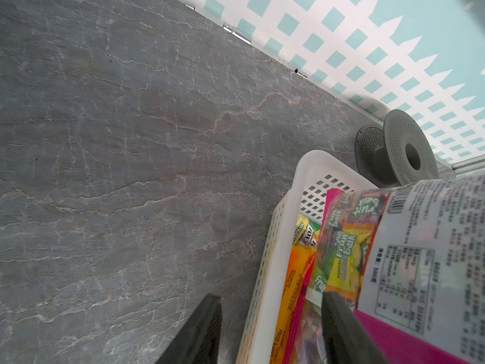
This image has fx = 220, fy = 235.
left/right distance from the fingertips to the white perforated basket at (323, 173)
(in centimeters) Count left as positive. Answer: -6.3
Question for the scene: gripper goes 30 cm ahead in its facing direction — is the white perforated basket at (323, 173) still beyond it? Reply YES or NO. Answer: NO
